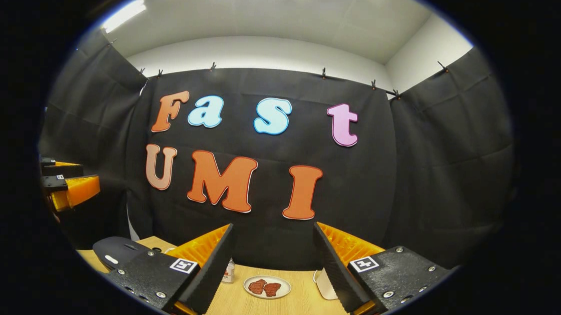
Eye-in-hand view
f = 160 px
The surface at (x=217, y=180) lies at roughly 736 millimeters from the camera.
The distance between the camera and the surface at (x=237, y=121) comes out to 802 millimeters.
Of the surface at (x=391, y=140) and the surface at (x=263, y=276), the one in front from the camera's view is the surface at (x=263, y=276).
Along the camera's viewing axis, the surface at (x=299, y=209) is 714 millimeters out.
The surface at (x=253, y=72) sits 888 millimeters from the camera.
